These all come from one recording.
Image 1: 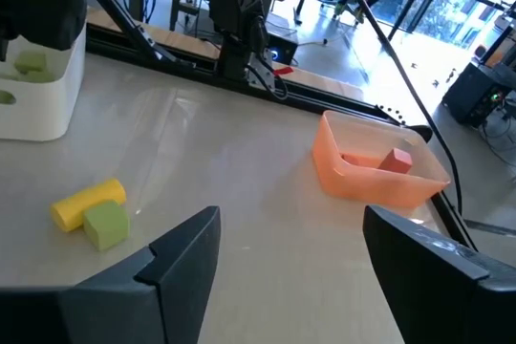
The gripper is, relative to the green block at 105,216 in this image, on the right.
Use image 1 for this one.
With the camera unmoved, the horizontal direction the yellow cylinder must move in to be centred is right.
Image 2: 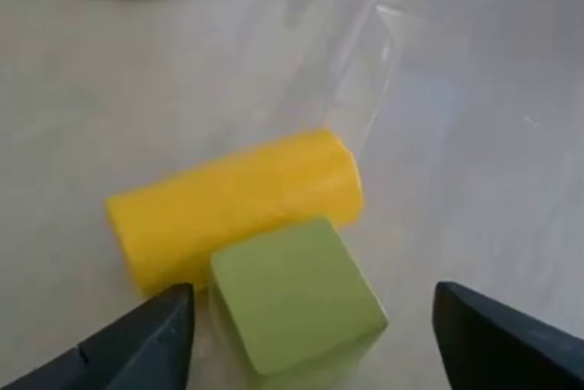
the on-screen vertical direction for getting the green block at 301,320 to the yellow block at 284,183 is up
